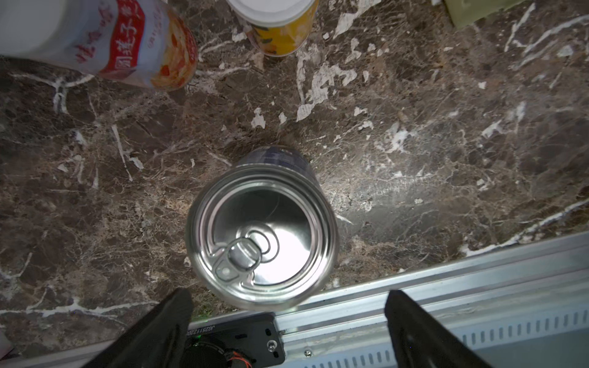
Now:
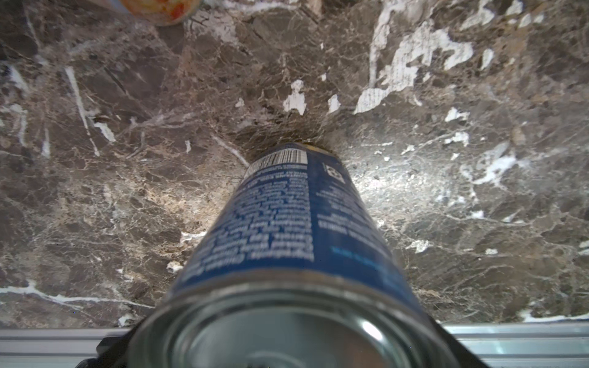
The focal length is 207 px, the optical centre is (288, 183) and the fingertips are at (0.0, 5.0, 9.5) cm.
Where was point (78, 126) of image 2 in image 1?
[118, 162]
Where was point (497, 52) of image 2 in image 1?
[370, 71]
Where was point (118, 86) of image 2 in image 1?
[145, 131]
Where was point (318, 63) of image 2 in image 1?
[268, 96]
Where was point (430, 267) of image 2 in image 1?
[380, 222]
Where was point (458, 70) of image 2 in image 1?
[351, 85]
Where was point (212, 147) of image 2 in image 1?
[209, 160]
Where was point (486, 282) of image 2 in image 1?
[425, 226]
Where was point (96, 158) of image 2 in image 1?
[130, 183]
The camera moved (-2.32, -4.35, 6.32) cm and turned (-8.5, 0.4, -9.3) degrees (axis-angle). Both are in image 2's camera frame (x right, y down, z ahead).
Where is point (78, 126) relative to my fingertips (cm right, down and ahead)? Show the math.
In image 1: (118, 162)
Lens distortion: small
Corrected for the turn = (118, 162) rotated by (8.5, -0.4, 9.3) degrees = (118, 101)
Shift in x = 118 − 78 = 40 px
Pixels from centre = 118 − 288 = -170 px
Depth = (focal length × move right − pixels from centre × move ahead) ÷ shift = (207 × (-2.32) − (-170) × 6.32) ÷ 40 = (-480.24 − (-1074.4)) ÷ 40 = 594.16 ÷ 40 = 14.9 cm
Right of the camera ≈ -15.2 cm
Down from the camera ≈ -3.9 cm
Offset = (right, down, depth) − fingertips = (-15.2, -3.9, 14.9) − (0.0, 5.0, 9.5) = (-15.2, -8.9, 5.4) cm
If I closed now, would that point be between the fingertips? no
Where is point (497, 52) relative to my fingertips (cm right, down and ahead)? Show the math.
In image 1: (370, 71)
Lens distortion: small
Corrected for the turn = (370, 71) rotated by (8.5, -0.4, 9.3) degrees = (397, 45)
Shift in x = 397 − 497 = -100 px
Pixels from centre = 397 − 288 = 109 px
Depth = (focal length × move right − pixels from centre × move ahead) ÷ shift = (207 × (-2.32) − 109 × 6.32) ÷ (-100) = (-480.24 − 688.88) ÷ (-100) = -1169.12 ÷ (-100) = 11.7 cm
Right of the camera ≈ 11.9 cm
Down from the camera ≈ -7.0 cm
Offset = (right, down, depth) − fingertips = (11.9, -7.0, 11.7) − (0.0, 5.0, 9.5) = (11.9, -12.0, 2.2) cm
If I closed now, would that point be between the fingertips? no
